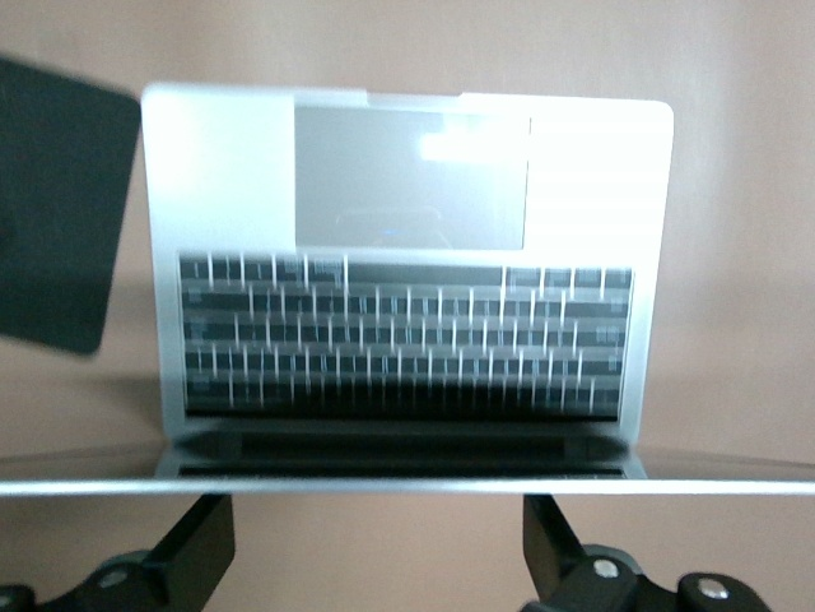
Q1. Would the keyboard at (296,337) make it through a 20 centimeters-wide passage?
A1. Yes.

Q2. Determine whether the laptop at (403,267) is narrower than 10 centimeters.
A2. No.

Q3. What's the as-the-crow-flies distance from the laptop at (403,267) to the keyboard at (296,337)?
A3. Approximately 7.8 centimeters.

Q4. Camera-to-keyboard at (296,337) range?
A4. Approximately 30.2 centimeters.

